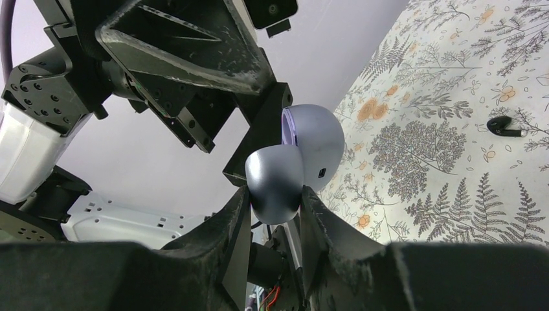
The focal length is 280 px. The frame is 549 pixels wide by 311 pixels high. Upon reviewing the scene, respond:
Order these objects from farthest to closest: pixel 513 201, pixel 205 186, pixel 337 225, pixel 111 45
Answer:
1. pixel 205 186
2. pixel 513 201
3. pixel 111 45
4. pixel 337 225

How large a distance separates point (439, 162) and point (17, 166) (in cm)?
46.3

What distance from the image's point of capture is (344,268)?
44 mm

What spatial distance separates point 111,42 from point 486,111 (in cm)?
32.8

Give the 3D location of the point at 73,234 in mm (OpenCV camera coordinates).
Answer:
(-281, 105, 382)

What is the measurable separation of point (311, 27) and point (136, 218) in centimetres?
52.3

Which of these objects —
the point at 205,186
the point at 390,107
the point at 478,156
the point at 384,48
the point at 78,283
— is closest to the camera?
the point at 78,283

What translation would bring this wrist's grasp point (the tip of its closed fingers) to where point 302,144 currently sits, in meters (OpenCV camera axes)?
(0.012, -0.024, -0.024)

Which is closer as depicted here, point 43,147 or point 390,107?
point 43,147

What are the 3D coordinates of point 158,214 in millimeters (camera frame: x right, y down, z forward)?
(-178, 83, 417)

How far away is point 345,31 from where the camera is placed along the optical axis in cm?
63.8

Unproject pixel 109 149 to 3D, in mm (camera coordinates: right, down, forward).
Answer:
(-399, -21, 662)

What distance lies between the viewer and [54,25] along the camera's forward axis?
0.672 feet

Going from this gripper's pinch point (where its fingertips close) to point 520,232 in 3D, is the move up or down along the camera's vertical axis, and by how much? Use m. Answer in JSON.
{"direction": "down", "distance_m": 0.037}

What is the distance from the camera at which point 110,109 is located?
624mm

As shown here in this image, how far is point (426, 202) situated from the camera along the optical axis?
293 mm

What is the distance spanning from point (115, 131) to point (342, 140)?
2.151 ft

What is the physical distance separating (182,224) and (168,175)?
33.3 cm

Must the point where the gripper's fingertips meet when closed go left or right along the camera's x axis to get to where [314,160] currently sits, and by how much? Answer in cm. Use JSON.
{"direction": "right", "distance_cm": 1.8}

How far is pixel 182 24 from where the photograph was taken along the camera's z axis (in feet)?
0.428

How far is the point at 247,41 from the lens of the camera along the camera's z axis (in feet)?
0.392

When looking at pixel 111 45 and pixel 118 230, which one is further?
pixel 118 230

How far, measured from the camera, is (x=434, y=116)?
0.342 metres

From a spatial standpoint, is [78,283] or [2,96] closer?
[78,283]

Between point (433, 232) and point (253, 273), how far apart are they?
274 mm

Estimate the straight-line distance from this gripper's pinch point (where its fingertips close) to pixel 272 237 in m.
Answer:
0.428

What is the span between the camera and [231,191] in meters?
0.751
